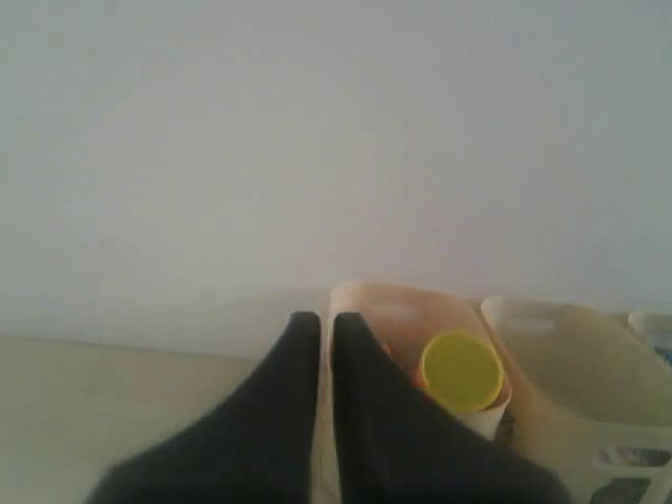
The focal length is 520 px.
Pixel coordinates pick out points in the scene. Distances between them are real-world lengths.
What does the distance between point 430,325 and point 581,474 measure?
0.804 ft

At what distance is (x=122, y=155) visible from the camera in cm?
63.0

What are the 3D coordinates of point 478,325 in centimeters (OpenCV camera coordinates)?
(16.4, 8.4, 61.0)

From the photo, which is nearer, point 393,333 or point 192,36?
point 192,36

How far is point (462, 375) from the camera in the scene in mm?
462

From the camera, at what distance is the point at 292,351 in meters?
0.095

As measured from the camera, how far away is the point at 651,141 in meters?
0.615

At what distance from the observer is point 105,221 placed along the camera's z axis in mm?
666

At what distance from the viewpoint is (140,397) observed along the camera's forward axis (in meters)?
0.646

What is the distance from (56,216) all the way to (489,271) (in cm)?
56.0

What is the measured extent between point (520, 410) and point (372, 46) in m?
0.413

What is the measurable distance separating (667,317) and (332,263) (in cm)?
44.9

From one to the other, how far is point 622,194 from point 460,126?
22.1 centimetres

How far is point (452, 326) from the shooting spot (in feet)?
2.192

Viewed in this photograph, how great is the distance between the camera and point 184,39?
57.0 centimetres

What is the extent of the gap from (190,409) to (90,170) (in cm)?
31.3

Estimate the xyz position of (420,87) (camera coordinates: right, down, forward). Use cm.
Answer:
(9.7, -18.8, 59.0)

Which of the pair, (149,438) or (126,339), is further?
(126,339)

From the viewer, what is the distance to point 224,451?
63 mm

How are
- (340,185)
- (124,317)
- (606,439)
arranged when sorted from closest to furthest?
(606,439) < (340,185) < (124,317)

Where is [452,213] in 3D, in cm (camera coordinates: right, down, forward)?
(14.7, -4.8, 65.8)

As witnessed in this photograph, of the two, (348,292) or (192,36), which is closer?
(192,36)

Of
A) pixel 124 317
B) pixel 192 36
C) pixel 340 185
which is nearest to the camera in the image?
pixel 192 36
